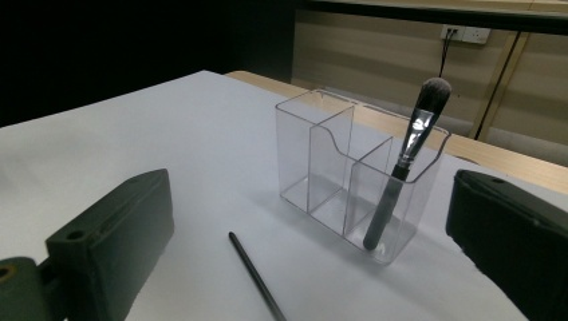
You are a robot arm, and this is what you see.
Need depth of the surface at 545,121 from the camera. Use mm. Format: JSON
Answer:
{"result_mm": 1153}
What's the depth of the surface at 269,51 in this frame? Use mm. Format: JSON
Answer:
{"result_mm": 1281}
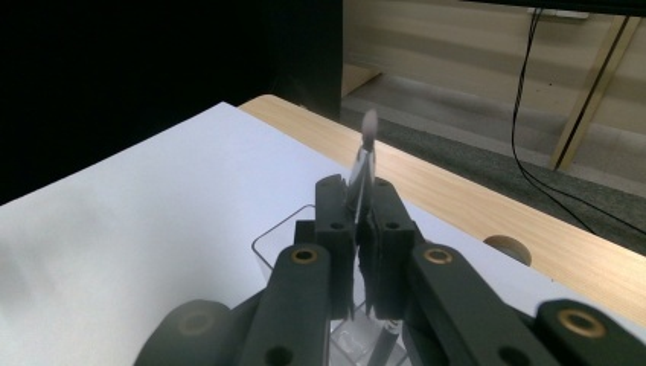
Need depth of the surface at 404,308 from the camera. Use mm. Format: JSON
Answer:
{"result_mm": 79}
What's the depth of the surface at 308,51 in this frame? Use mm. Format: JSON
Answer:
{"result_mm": 1224}
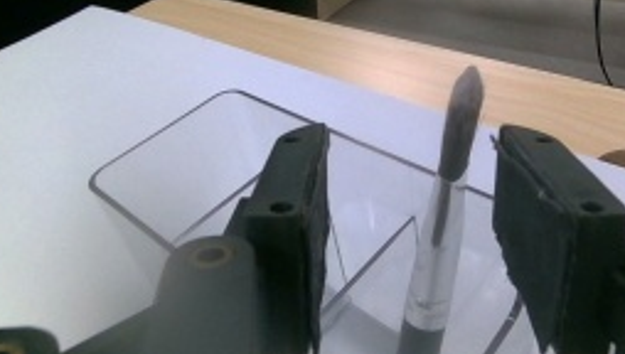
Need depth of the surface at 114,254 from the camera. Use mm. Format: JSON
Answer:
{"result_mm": 295}
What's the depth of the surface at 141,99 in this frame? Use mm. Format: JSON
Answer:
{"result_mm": 411}
